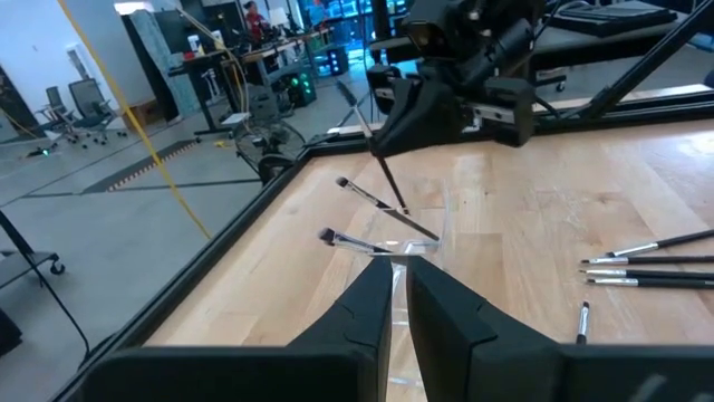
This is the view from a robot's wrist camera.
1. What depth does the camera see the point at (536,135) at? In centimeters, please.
59.8
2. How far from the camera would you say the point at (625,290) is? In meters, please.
0.297
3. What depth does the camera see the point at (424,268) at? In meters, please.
0.094
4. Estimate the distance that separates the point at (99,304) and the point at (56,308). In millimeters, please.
267
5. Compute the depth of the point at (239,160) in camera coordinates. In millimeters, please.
3449
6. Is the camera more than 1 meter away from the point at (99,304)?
yep
